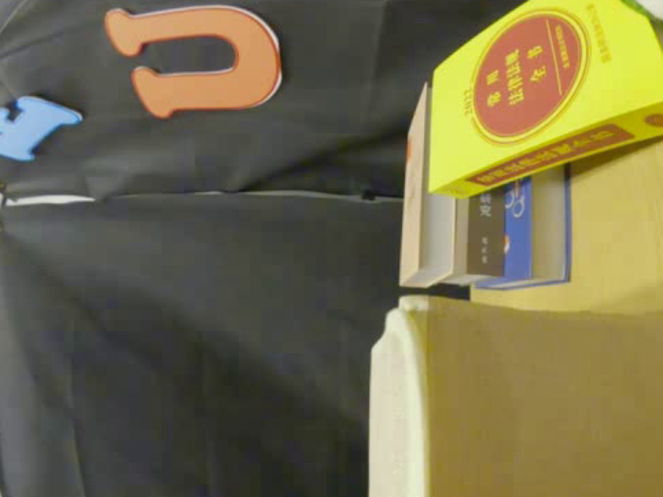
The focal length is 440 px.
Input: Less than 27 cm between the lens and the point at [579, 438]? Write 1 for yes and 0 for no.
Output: 1
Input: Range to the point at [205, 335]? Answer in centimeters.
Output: 101.5
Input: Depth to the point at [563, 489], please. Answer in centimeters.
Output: 12.0
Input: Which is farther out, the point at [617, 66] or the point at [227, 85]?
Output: point at [227, 85]
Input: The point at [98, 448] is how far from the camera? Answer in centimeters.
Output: 98.0
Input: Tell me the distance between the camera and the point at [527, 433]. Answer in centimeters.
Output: 12.9
